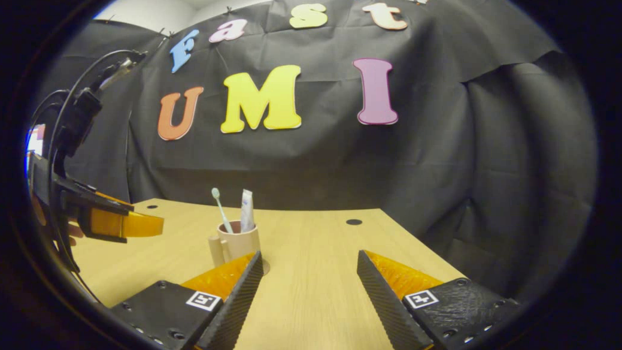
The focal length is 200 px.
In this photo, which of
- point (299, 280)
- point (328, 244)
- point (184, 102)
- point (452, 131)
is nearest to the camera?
point (299, 280)

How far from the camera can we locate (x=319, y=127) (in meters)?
0.689

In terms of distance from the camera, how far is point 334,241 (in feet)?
1.572

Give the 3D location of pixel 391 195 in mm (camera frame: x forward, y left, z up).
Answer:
(718, -323, -96)

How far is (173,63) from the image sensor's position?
0.785 meters

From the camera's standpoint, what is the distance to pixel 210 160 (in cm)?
77.4

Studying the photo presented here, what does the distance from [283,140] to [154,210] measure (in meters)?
0.691

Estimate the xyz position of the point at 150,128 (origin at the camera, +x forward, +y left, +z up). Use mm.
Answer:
(797, 945, 297)

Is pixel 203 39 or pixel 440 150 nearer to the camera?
pixel 440 150

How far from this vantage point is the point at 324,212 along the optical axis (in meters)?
0.745

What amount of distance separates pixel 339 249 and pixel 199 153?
0.753 m

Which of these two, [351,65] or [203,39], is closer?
[351,65]

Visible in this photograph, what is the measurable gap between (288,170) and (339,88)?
1.342 ft

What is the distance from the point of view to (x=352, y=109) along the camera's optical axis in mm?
652

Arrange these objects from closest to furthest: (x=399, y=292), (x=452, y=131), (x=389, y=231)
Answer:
(x=399, y=292) < (x=389, y=231) < (x=452, y=131)

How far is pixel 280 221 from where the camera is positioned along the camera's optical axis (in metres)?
0.647

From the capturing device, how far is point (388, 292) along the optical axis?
0.261ft

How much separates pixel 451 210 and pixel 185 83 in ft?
4.966

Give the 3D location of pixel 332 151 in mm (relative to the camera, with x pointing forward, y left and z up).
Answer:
(701, -80, 96)

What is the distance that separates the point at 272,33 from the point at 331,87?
20.05 inches

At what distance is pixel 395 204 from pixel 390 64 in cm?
63.8

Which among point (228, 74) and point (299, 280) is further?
point (228, 74)

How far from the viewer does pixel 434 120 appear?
0.606 metres
